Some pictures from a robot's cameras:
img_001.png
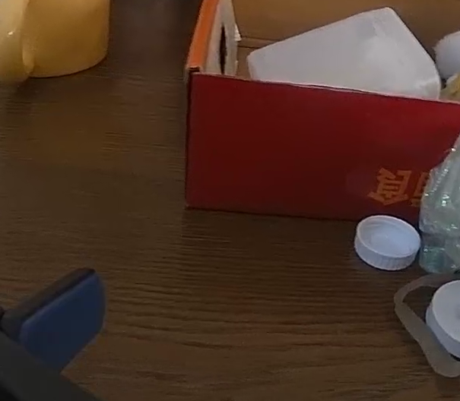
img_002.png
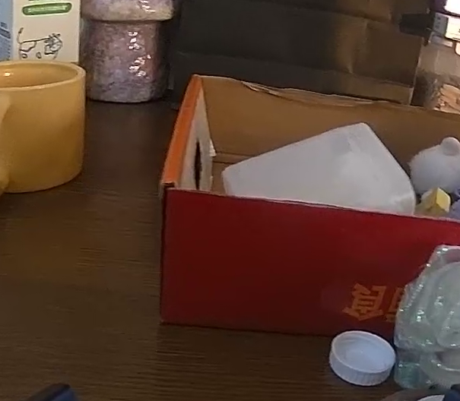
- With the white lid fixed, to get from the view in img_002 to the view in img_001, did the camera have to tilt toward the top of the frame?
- no
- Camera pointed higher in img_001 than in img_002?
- no
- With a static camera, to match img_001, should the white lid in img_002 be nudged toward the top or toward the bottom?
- toward the top
